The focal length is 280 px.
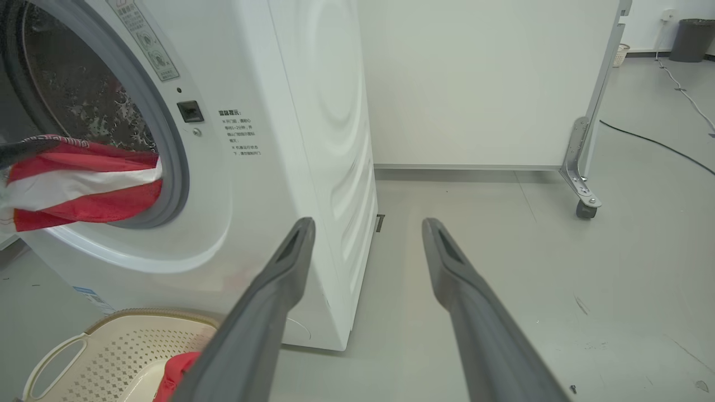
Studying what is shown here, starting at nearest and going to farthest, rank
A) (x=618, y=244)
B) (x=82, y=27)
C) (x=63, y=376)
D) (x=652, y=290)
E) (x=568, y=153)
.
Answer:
(x=82, y=27)
(x=63, y=376)
(x=652, y=290)
(x=618, y=244)
(x=568, y=153)

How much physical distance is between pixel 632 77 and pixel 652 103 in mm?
585

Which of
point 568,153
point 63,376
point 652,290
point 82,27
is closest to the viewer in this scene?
point 82,27

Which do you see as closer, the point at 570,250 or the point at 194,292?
the point at 194,292

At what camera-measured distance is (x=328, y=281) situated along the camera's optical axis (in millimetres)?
407

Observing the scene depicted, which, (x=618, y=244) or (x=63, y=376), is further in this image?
(x=618, y=244)

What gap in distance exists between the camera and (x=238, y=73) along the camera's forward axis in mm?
229

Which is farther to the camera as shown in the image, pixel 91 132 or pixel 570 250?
pixel 570 250

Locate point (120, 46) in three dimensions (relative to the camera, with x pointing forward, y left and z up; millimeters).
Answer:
(251, 220, 165)

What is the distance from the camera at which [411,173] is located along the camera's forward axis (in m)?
1.024

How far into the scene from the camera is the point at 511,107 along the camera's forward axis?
75.2 centimetres

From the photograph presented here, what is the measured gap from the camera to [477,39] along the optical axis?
676 millimetres

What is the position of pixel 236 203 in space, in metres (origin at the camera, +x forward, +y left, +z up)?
(0.314, 0.134, 0.019)

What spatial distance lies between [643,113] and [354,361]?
69.64 inches

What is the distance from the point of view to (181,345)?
1.697ft

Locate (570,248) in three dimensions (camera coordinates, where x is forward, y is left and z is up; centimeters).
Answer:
(66.4, -53.9, -7.0)

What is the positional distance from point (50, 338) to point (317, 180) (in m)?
0.816

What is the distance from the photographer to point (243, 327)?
0.065 metres

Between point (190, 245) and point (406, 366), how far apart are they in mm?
422

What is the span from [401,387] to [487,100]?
743 millimetres

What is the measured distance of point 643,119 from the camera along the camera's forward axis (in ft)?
3.931

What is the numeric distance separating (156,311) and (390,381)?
43.3cm

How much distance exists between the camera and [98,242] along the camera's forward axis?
456 millimetres
